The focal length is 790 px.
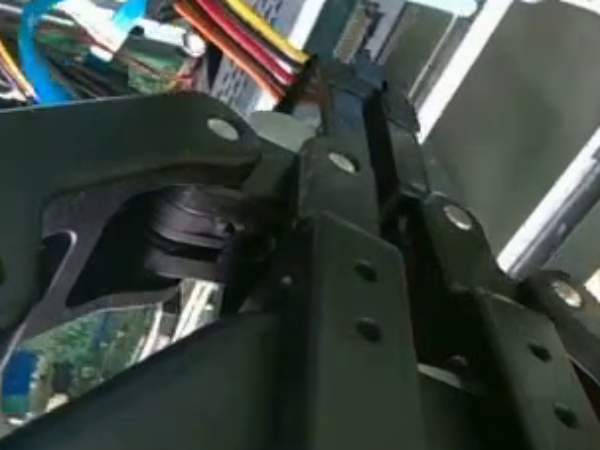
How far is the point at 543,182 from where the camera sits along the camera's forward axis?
21.7 cm

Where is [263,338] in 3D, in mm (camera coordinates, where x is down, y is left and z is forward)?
(12, 4, 87)

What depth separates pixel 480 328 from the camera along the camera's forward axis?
10.0 centimetres

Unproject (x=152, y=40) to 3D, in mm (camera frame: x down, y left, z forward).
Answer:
(-68, 54, 283)

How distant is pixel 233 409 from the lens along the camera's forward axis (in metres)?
0.078

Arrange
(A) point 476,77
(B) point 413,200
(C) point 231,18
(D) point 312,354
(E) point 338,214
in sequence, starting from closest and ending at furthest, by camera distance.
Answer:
1. (D) point 312,354
2. (E) point 338,214
3. (B) point 413,200
4. (C) point 231,18
5. (A) point 476,77

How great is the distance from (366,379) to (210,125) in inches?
1.92

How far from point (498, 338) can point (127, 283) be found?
0.166 ft

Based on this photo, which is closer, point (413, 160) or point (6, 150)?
point (6, 150)

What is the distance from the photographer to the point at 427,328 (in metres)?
0.116

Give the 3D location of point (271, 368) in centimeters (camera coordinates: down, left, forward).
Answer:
(1.5, 0.3, 8.4)

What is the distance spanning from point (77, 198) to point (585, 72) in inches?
6.50

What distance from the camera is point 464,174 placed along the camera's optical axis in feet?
0.931

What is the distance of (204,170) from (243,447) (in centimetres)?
4.3

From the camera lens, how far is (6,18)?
310 mm

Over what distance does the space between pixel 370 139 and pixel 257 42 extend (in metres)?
0.032

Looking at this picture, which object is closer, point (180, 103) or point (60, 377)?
point (180, 103)

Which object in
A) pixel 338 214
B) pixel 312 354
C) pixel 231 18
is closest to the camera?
pixel 312 354

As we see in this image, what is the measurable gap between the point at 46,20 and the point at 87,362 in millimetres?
262

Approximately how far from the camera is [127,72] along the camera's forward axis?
0.291 m

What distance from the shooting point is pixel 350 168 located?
0.122 metres

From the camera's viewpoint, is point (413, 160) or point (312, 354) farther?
point (413, 160)

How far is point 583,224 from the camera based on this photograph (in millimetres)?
220
